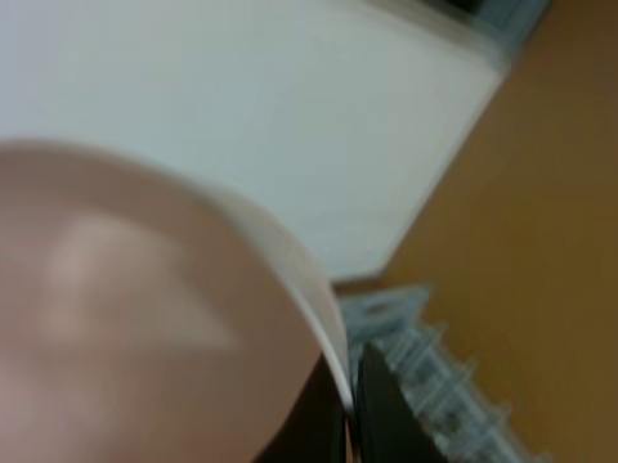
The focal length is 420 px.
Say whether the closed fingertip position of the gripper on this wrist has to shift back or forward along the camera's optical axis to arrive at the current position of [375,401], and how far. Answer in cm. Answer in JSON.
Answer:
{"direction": "back", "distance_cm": 2.8}

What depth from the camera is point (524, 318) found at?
1.618ft

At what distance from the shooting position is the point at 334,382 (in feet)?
0.246

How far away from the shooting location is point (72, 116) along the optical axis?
296mm

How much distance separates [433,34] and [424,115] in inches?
3.75

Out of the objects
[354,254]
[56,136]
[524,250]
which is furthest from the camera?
[354,254]

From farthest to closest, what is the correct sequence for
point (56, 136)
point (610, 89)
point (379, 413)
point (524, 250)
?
1. point (524, 250)
2. point (610, 89)
3. point (56, 136)
4. point (379, 413)

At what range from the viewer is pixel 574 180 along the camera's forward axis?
0.449 m

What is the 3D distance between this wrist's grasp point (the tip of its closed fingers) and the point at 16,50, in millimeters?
280

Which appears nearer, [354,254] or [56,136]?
[56,136]

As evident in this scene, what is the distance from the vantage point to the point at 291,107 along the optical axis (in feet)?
1.283

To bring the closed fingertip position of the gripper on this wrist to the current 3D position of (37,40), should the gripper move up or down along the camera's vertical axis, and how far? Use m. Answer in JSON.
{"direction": "up", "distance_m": 0.148}

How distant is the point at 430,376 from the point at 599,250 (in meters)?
0.238

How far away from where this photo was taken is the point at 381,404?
0.066m

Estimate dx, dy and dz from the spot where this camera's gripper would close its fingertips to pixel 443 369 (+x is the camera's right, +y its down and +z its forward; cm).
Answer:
(16.0, 13.7, 41.1)

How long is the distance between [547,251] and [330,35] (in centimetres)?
34.7

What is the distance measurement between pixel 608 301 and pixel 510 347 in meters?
0.129

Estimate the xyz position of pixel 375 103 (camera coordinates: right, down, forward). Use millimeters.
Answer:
(72, -138, 444)

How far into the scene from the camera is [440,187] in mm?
590

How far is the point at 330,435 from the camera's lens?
0.059 m

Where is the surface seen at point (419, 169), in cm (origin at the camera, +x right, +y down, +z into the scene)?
(15.1, -8.5, 55.7)

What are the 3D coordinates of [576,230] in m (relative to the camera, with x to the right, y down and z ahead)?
(0.303, -0.001, 0.448)

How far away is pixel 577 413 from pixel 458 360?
0.494 feet

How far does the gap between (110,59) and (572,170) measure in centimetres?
46.5

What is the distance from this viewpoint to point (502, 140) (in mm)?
518

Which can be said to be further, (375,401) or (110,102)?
(110,102)
